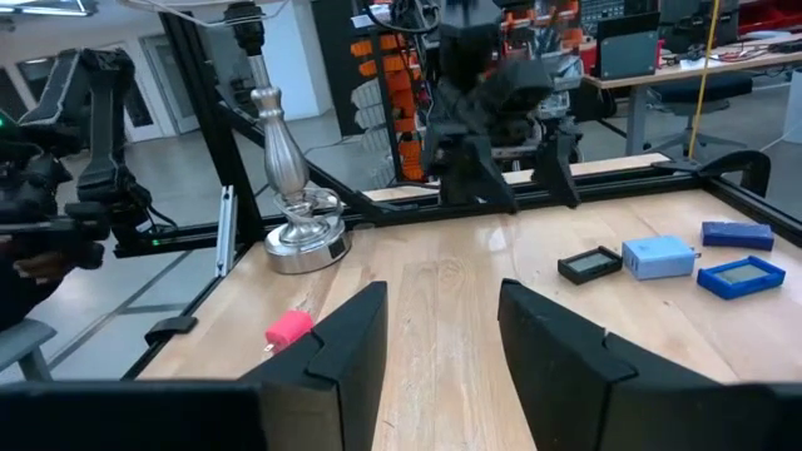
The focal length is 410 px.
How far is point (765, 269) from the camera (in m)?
0.38
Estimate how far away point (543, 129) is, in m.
0.43
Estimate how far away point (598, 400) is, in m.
0.06
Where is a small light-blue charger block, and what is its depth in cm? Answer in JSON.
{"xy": [658, 257], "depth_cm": 40.6}
